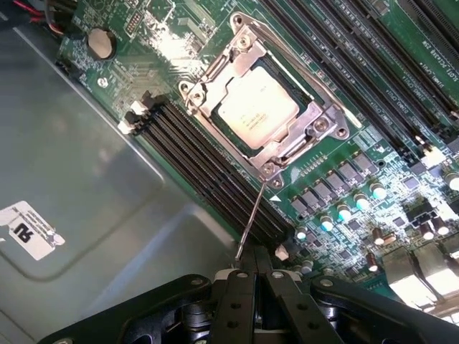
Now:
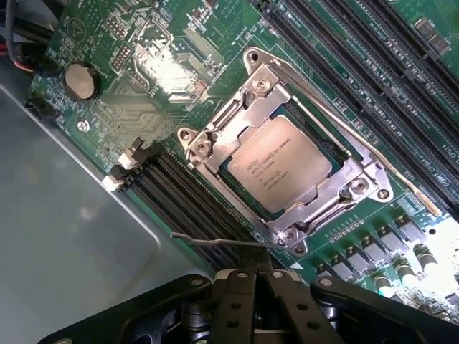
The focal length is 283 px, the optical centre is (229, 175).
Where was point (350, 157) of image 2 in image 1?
[313, 100]
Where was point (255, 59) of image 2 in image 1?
[239, 21]
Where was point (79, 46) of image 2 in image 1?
[99, 14]
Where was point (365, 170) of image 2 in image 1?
[326, 112]
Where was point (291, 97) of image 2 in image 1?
[266, 52]
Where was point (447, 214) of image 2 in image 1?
[391, 148]
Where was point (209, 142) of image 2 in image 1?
[203, 92]
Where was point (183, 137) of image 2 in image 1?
[183, 89]
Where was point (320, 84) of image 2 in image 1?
[290, 41]
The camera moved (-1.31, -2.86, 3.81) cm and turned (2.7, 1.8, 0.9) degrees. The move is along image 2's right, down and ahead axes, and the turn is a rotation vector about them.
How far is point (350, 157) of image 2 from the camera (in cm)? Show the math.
In image 1: (313, 100)
Lens distortion: small
Without the rotation = (313, 100) rotated by (-2.7, -1.8, -0.9) degrees = (301, 113)
Parallax in x = 301 − 350 = -49 px
Pixels from centre = 301 − 229 = 72 px
Depth = (focal length × move right − pixels from centre × move ahead) ÷ parallax = (283 × (-1.31) − 72 × 3.81) ÷ (-49) = (-370.73 − 274.32) ÷ (-49) = -645.05 ÷ (-49) = 13.2 cm
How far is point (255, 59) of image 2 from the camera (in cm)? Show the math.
In image 1: (239, 21)
Lens distortion: small
Without the rotation = (239, 21) rotated by (-2.7, -1.8, -0.9) degrees = (228, 38)
Parallax in x = 228 − 255 = -27 px
Pixels from centre = 228 − 229 = -1 px
Depth = (focal length × move right − pixels from centre × move ahead) ÷ parallax = (283 × (-1.31) − (-1) × 3.81) ÷ (-27) = (-370.73 − (-3.81)) ÷ (-27) = -366.92 ÷ (-27) = 13.6 cm
